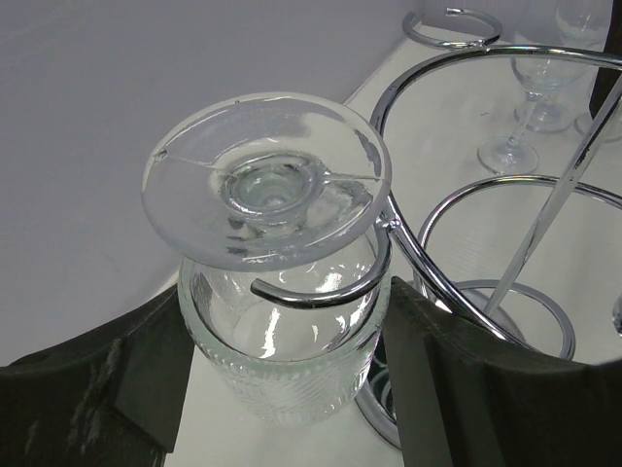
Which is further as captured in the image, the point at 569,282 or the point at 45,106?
the point at 569,282

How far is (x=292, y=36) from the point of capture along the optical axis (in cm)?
39.4

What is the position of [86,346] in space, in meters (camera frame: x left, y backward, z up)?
(0.049, -0.082, -0.024)

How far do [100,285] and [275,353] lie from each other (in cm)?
26.2

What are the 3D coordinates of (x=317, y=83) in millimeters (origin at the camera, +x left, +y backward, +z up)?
(-5, -474, 194)

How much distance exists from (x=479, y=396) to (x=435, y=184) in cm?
40.0

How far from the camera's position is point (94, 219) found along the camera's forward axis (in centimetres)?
28.8

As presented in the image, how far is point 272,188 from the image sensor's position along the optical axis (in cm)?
10.6

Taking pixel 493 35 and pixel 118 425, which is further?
pixel 493 35

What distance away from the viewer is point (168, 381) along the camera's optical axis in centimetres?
9.0

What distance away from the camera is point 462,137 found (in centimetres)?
48.3

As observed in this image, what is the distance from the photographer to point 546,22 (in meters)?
0.582

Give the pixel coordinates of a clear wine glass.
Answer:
(267, 180)

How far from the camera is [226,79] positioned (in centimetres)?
34.2

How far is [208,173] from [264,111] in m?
0.026

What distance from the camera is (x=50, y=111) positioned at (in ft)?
0.752

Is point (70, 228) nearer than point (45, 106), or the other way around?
point (45, 106)

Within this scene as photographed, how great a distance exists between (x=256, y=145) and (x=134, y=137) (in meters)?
0.220
